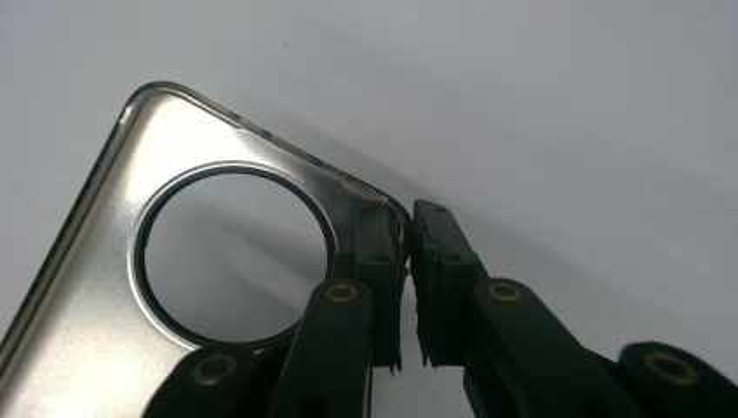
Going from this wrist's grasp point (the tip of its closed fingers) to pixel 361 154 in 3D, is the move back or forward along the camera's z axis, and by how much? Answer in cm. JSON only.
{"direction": "forward", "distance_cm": 5.0}

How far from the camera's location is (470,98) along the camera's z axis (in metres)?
0.170

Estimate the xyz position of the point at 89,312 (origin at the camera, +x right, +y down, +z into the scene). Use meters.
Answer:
(-0.062, 0.023, 0.083)

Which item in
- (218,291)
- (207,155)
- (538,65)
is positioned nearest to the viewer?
(207,155)

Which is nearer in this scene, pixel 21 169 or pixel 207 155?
pixel 207 155

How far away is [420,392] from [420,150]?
9.7 cm

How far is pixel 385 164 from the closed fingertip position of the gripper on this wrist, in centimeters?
5.6

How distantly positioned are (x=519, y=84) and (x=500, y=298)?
13.6 centimetres

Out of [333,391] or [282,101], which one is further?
[282,101]

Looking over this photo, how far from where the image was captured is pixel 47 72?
6.54 inches

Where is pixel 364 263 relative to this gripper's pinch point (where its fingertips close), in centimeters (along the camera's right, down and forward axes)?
(-1.0, 0.4, -3.8)

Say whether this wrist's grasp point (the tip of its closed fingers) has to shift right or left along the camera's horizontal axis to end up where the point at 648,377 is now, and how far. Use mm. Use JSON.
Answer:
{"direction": "right", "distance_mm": 30}

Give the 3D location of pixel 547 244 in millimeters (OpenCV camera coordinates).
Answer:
(74, 15, 157)

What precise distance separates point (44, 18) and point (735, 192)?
0.317m

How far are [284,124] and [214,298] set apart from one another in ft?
0.254

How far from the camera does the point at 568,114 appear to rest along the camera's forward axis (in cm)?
16.9

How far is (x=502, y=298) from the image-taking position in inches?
2.62

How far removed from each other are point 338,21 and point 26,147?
0.145m

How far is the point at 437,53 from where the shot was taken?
174 mm

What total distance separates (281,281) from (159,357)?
6.5cm

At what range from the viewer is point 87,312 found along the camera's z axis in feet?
0.273

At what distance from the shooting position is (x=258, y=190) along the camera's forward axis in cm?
15.8

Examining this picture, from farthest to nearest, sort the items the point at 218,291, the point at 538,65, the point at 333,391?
the point at 538,65 > the point at 218,291 > the point at 333,391

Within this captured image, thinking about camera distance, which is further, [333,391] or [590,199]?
[590,199]

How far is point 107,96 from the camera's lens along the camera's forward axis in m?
0.165

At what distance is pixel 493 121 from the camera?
168mm

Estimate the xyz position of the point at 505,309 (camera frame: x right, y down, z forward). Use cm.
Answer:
(2.3, 1.7, 6.4)
